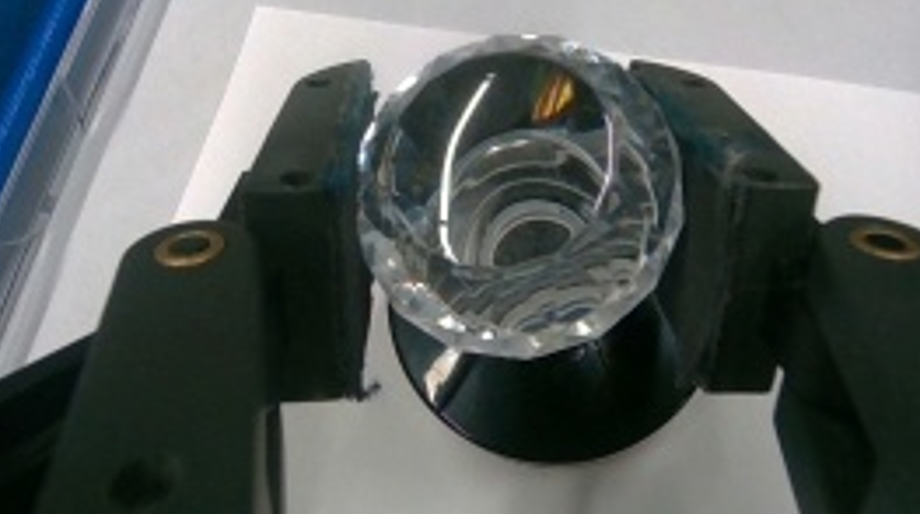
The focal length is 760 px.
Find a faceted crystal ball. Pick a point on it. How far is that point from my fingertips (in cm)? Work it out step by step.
Where the fingertips would meet: pixel (496, 146), depth ≈ 10.8 cm
Faceted crystal ball: pixel (519, 208), depth ≈ 8.6 cm
Forward = object depth - fingertip depth = 8.6 - 10.8 = -2.2 cm
Right of the fingertips ≈ 0.2 cm
Down from the fingertips ≈ 0.8 cm
Distance = √(forward² + right² + down²) = √((-2.2)² + 0.2² + 0.8²) = 2.3 cm
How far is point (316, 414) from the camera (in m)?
0.134
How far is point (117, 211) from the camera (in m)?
0.154
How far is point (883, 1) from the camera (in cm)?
15.0
